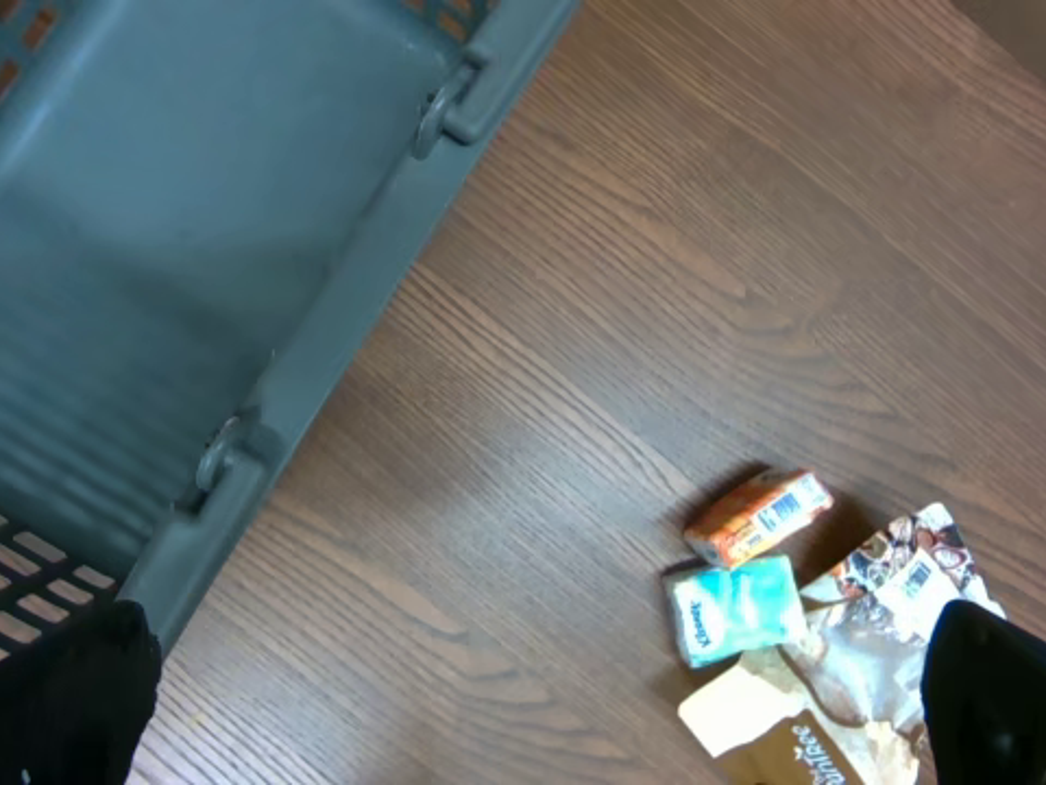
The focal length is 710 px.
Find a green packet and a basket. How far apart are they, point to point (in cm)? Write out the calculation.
Green packet: at (735, 607), depth: about 42.5 cm
Basket: at (136, 184), depth: about 40.7 cm
Difference in the image plane: about 43.2 cm
Depth difference = 42.5 - 40.7 = 1.8 cm
Distance = sqrt(difference in the image plane^2 + depth difference^2) = sqrt(43.2^2 + 1.8^2) = 43.2 cm
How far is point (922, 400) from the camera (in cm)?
47.3
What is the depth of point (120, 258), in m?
0.405
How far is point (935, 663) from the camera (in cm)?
9.2
